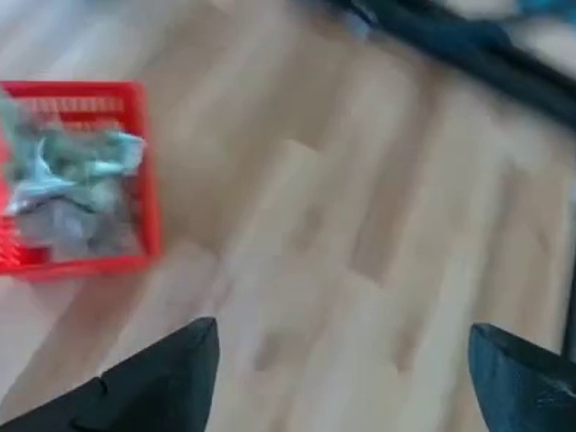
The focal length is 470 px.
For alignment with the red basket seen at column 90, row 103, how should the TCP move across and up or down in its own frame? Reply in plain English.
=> Translate 18.0 cm to the left and 5.0 cm up.
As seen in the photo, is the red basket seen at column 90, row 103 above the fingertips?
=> Yes.
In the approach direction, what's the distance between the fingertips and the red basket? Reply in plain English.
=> 28.7 cm along the approach axis.
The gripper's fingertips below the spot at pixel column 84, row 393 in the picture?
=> No.
